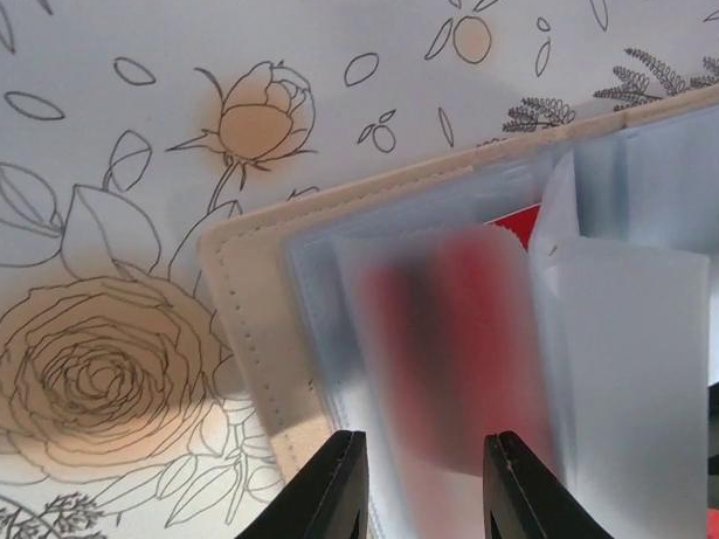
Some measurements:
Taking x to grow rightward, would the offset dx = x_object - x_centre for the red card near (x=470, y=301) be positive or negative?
positive
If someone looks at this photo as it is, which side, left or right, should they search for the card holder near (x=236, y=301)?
left
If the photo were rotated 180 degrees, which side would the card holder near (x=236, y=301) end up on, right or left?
right
